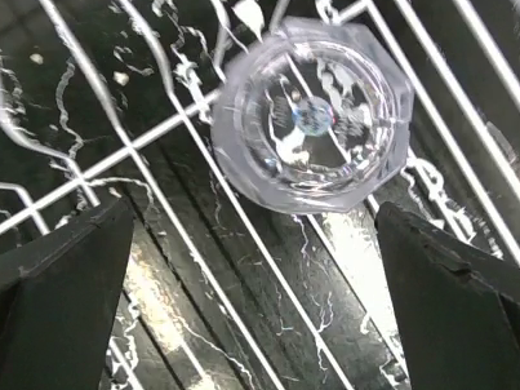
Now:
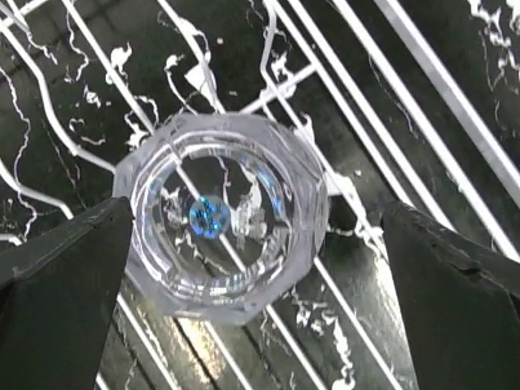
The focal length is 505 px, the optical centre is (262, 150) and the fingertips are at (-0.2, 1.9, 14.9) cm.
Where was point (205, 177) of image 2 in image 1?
[312, 79]
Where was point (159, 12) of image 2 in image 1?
out of view
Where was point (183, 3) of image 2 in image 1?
out of view
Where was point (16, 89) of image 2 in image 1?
[59, 15]
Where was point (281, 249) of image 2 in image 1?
[381, 147]
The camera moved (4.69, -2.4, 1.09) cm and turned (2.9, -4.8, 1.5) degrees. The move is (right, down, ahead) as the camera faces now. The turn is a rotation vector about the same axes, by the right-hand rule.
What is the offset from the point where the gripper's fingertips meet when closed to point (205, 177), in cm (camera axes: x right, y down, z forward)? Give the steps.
In image 1: (312, 79)
Lens distortion: small
With the camera's turn undone = (312, 79) rotated by (-2.9, 4.8, -1.5) degrees = (353, 102)
Disparity in x = 353 - 205 = 148 px
Pixels from centre = 353 - 262 = 91 px
Depth = (focal length × move right - pixels from centre × move ahead) / disparity = (505 × 4.69 - 91 × 1.09) / 148 = (2368.45 - 99.19) / 148 = 2269.26 / 148 = 15.3 cm
Right of the camera = (x - centre x) × depth / focal length = (205 - 262) × 15.3 / 505 = -1.7 cm
Down from the camera = (y - centre y) × depth / focal length = (177 - 150) × 15.3 / 505 = 0.8 cm
From the fingertips = (right, down, depth) - fingertips = (-1.7, 0.8, 15.3) - (-0.2, 1.9, 14.9) = (-1.5, -1.1, 0.4) cm
Would the fingertips close on that exact spot? maybe
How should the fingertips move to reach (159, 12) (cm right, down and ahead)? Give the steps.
In image 1: out of view, so can't triangulate
Estimated depth ≈ 27.5 cm
Right of the camera = (x - centre x) × depth / focal length = (159 - 262) × 27.5 / 505 = -5.6 cm
Down from the camera = (y - centre y) × depth / focal length = (12 - 150) × 27.5 / 505 = -7.5 cm
From the fingertips = (right, down, depth) - fingertips = (-5.6, -7.5, 27.5) - (-0.2, 1.9, 14.9) = (-5.4, -9.4, 12.6) cm
Would the fingertips close on that exact spot? no
